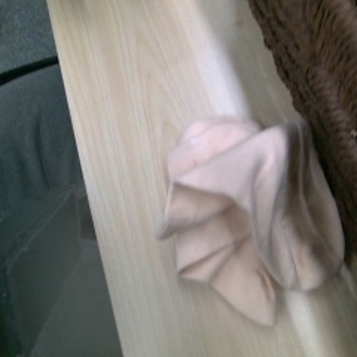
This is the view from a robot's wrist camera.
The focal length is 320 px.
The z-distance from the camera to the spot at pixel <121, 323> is 8.3 inches.
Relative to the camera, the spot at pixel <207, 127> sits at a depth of 9.1 inches.
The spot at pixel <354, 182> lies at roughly 6.1 inches from the camera.
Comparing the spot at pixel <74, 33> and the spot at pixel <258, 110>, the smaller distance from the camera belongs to the spot at pixel <258, 110>.
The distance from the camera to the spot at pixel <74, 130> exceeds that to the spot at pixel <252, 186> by 3.6 inches.
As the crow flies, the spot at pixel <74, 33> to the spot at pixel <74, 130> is 3.6 inches.
